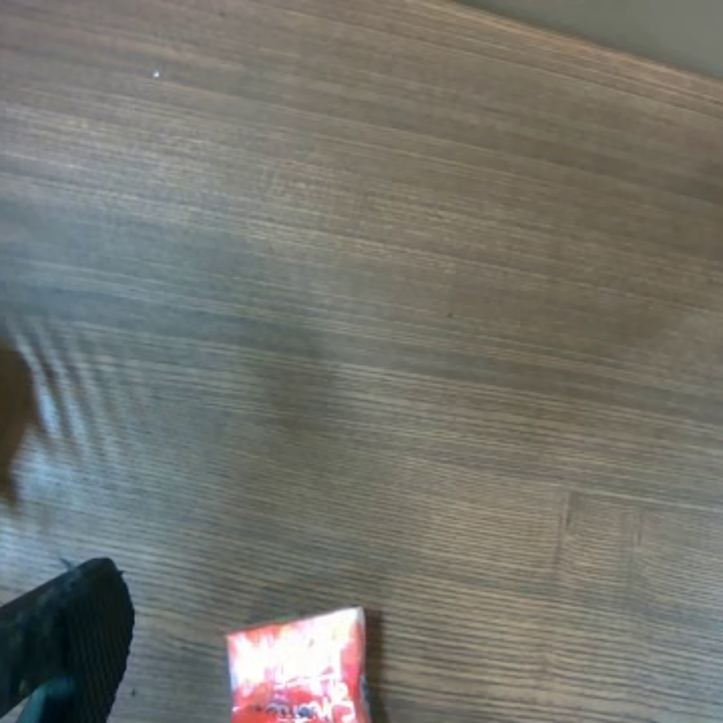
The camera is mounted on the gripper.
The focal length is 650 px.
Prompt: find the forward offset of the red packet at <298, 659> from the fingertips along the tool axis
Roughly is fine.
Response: 98 millimeters

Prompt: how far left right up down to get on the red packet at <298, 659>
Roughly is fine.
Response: 58 millimeters left and 134 millimeters down

